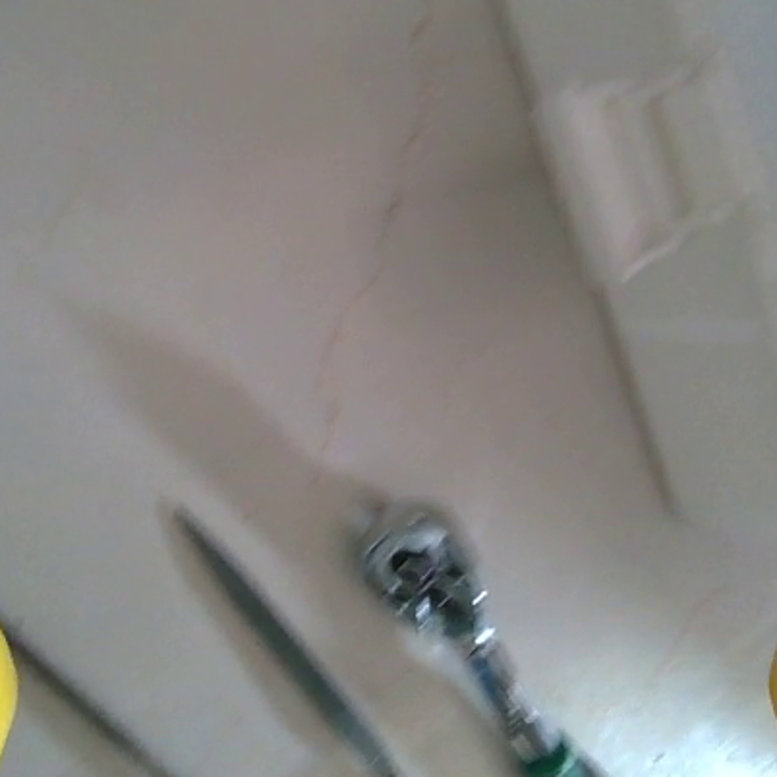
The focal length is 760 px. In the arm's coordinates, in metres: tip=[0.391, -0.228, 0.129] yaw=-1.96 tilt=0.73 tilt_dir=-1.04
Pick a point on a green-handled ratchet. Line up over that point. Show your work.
Green-handled ratchet: at (418, 557)
Spot straight below the gripper: (183, 560)
Gap right in the picture: about 0.057 m
Gap up in the picture: about -0.002 m
Picture right, in the arm's axes = (cos(yaw), sin(yaw)) = (cos(-1.96), sin(-1.96)) = (-0.379, -0.925)
Picture up, in the arm's axes = (-sin(yaw), cos(yaw)) = (0.925, -0.379)
Move = gap right * picture right + gap up * picture up = 0.057 * (-0.379, -0.925) + (-0.002) * (0.925, -0.379) = (-0.023, -0.052) m
Goal = tip + move = (0.391, -0.228) + (-0.023, -0.052) = (0.368, -0.280) m
Distance to move = sqrt((-0.023)^2 + (-0.052)^2) = 0.057 m
Lined up already (within 0.02 m)? 0.057 >= 0.02, so no
